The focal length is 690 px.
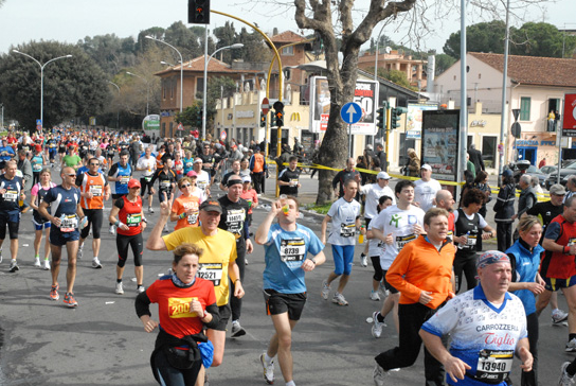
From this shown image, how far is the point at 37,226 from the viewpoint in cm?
1198

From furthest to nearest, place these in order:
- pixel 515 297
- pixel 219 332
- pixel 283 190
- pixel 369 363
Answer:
pixel 283 190 → pixel 369 363 → pixel 219 332 → pixel 515 297

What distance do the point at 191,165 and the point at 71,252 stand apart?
11.4 meters

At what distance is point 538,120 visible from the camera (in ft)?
172

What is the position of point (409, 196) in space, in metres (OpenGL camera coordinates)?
(1.40, -0.04, -7.91)

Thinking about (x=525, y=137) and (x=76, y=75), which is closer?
(x=525, y=137)

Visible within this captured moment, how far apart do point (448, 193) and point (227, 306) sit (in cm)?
336

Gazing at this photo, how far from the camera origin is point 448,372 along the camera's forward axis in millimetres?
4167

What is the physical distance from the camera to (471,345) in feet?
13.9

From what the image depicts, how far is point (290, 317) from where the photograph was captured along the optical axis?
21.1 ft

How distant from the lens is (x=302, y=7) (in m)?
20.3

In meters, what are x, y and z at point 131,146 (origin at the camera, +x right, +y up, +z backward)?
(-7.44, 2.19, -32.77)

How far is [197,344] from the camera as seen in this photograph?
5085 mm

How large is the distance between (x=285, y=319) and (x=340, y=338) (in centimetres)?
200

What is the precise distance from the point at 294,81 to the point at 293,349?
6793 centimetres

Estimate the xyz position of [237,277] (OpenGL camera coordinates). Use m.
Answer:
(-0.49, -0.82, -6.73)

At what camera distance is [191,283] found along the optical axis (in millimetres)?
5041

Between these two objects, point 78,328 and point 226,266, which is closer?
point 226,266

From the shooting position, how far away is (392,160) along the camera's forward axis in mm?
52640

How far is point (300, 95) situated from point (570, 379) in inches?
1871

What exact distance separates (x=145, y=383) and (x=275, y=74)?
6655 cm

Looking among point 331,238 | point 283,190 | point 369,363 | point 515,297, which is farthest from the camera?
point 283,190

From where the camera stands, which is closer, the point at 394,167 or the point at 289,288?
the point at 289,288
